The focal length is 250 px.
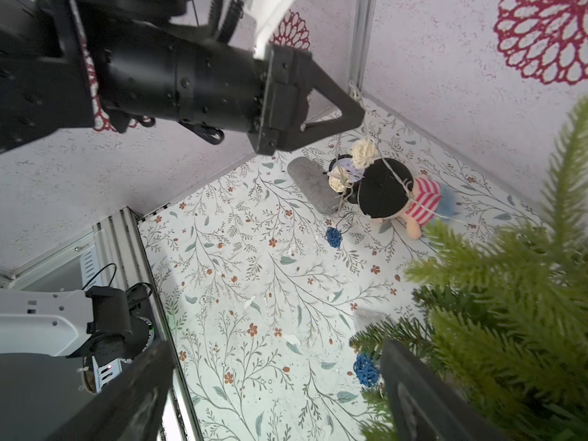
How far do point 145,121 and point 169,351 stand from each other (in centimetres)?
13.8

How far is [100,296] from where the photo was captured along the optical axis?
0.351 meters

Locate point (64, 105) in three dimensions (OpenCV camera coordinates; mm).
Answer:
(-126, -59, 126)

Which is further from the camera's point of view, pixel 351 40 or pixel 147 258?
pixel 351 40

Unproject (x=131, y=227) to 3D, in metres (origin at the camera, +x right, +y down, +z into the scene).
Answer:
(-0.398, 0.015, 0.574)

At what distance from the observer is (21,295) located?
0.275 metres

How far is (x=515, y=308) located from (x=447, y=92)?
0.587m

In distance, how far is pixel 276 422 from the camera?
37.9 centimetres

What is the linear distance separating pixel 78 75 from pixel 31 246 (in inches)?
25.66

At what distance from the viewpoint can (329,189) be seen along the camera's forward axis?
54.4cm

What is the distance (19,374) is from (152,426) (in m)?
0.615

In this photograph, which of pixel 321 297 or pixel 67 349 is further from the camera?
pixel 321 297

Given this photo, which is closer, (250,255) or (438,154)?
(250,255)

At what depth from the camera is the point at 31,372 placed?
430 millimetres

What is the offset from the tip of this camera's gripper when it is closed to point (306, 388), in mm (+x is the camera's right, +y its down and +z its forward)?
(24, 199, 302)

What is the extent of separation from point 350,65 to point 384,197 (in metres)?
0.475

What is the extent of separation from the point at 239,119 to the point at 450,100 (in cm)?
60.9

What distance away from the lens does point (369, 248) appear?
50.7 centimetres

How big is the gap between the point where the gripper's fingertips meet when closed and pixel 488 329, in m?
0.133

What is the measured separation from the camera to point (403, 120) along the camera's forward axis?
2.261 feet

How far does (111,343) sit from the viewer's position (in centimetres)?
33.4

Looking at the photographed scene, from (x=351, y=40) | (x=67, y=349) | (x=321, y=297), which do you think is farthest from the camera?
(x=351, y=40)

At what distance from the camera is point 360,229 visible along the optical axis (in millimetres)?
530

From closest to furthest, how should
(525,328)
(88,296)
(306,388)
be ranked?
(525,328), (88,296), (306,388)

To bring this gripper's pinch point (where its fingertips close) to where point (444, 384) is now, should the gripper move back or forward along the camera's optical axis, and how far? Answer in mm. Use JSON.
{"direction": "back", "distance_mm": 20}

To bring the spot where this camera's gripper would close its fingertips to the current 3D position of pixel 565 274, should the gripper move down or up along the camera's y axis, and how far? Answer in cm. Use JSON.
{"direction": "up", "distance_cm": 2.2}

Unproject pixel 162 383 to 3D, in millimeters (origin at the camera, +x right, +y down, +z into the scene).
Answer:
(-49, 56, 88)
